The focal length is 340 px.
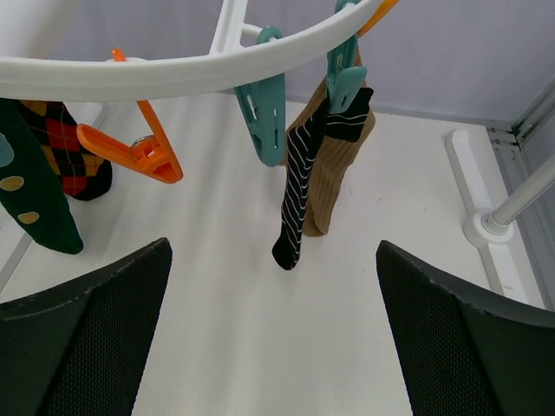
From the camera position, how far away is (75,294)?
86 millimetres

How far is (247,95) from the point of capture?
152 mm

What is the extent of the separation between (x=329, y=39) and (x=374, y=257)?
34.9 cm

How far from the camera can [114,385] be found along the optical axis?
3.90 inches

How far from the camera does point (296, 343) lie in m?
0.384

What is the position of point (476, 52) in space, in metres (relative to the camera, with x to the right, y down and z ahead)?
(0.310, -0.243, 0.527)

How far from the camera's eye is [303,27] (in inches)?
20.33

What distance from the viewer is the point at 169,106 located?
0.573 m

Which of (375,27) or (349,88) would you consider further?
(375,27)

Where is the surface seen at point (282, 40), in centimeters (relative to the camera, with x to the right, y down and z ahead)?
(0.1, -6.5, 13.0)

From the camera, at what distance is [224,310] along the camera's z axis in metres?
0.398

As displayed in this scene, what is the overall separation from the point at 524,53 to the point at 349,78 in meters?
0.510

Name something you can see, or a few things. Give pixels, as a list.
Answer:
- brown sock [334, 164]
- black-white striped sock [299, 191]

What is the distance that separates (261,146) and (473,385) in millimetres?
139

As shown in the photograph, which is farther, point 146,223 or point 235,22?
point 146,223

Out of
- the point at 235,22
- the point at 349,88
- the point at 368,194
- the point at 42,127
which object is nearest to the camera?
the point at 235,22

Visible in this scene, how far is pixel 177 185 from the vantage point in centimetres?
48.8

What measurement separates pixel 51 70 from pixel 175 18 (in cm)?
49.4
